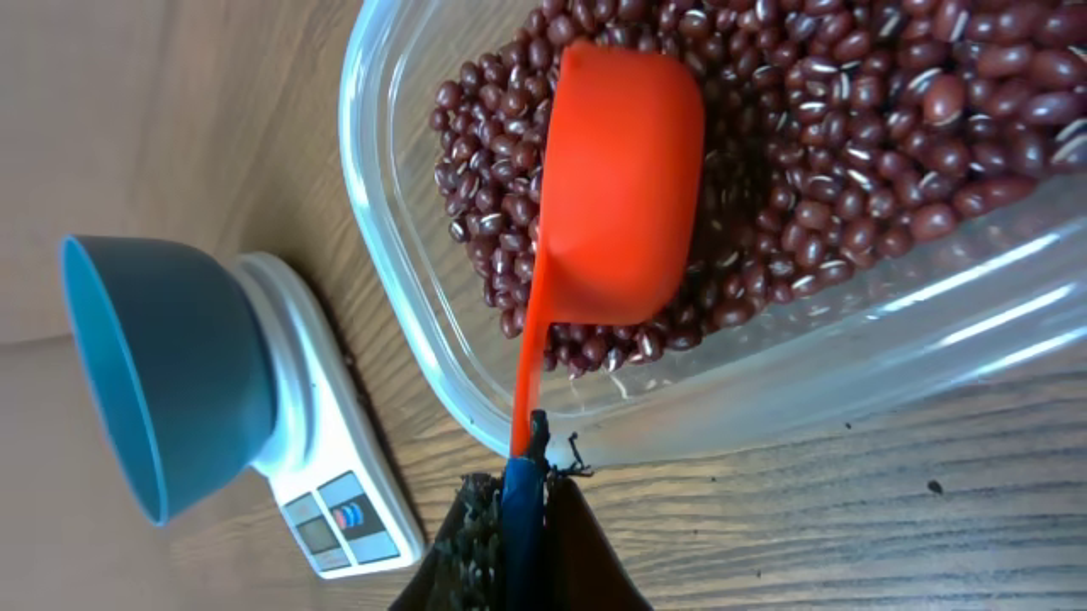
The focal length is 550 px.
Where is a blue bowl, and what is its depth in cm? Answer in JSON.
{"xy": [163, 323], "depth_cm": 25.9}
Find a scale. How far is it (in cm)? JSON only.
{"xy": [323, 465], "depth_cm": 33.1}
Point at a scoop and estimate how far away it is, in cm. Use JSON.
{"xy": [629, 116], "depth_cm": 10.5}
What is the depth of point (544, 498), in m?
0.082
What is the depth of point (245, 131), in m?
0.367
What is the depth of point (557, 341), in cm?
14.8
